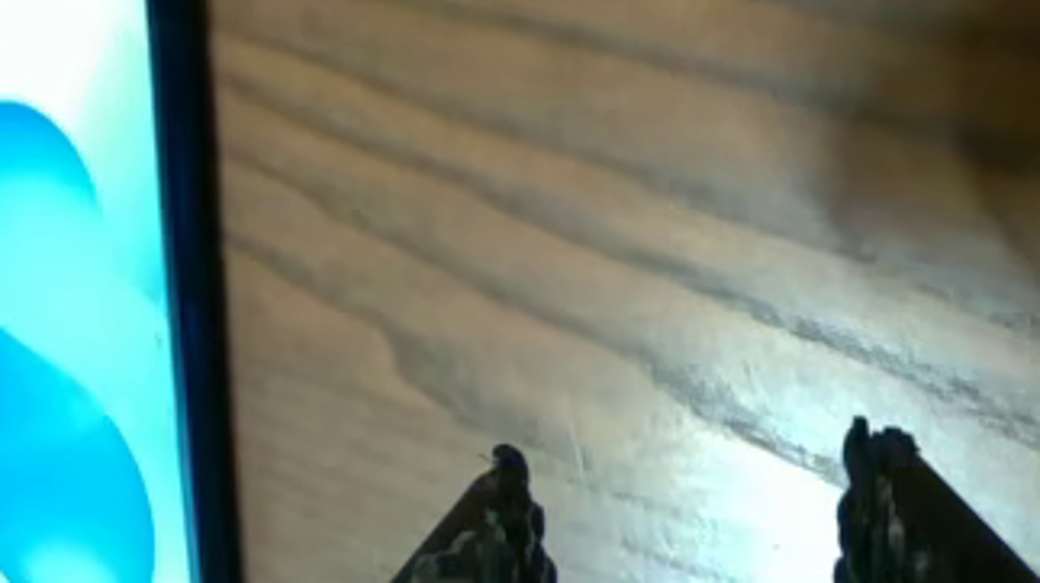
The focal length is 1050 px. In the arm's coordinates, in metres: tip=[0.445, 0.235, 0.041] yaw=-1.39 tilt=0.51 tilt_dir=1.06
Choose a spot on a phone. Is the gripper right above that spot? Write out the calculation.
Phone: at (37, 20)
Spot straight below the gripper: (802, 392)
Error right in the image ≈ -0.127 m
Error up in the image ≈ 0.050 m
Image right, in the arm's axes = (cos(yaw), sin(yaw)) = (cos(-1.39), sin(-1.39)) = (0.180, -0.984)
Image up, in the arm's axes = (-sin(yaw), cos(yaw)) = (0.984, 0.180)
Move = error right × image right + error up × image up = -0.127 × (0.180, -0.984) + 0.050 × (0.984, 0.180) = (0.026, 0.134) m
Goal = tip + move = (0.445, 0.235) + (0.026, 0.134) = (0.471, 0.369) m
Distance to move = √(0.026² + 0.134²) = 0.136 m
Lined up (within 0.02 m)? 0.136 ≥ 0.02, so no
